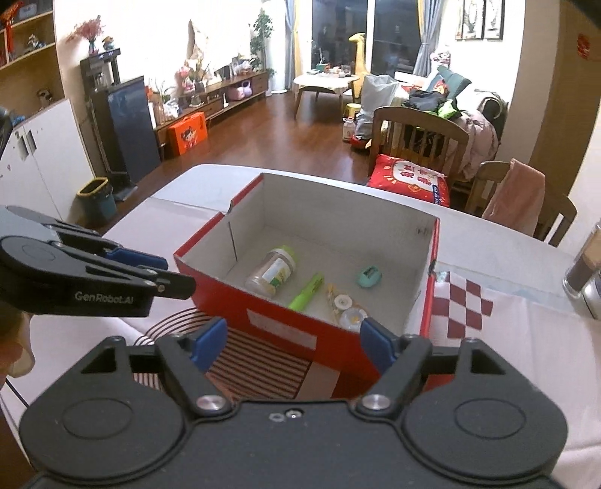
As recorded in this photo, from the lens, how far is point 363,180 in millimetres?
2087

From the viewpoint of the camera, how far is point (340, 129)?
2867 mm

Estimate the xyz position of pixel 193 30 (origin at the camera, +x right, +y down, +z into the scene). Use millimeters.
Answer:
(-1194, -2665, 2309)

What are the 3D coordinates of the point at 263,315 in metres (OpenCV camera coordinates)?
(-0.032, 0.059, 0.282)

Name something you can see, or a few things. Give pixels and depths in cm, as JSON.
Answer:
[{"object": "box", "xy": [277, 324], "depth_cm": 28.2}, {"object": "jar", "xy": [271, 272], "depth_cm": 36.6}]

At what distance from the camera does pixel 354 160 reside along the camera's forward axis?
2.326 meters

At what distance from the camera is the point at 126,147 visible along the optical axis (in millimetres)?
1867

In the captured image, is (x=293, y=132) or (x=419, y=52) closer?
(x=293, y=132)

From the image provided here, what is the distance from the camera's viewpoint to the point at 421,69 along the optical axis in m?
3.335

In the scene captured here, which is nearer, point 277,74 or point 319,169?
point 319,169

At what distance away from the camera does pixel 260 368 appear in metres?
0.313

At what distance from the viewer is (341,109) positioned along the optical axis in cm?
307.0

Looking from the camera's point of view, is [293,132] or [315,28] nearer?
[293,132]

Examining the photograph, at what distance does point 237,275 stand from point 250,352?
0.127m

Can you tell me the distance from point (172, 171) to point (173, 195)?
1935 millimetres

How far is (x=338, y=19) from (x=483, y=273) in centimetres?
479.8

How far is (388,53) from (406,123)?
362.7 centimetres

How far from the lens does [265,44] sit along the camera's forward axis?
11.417ft
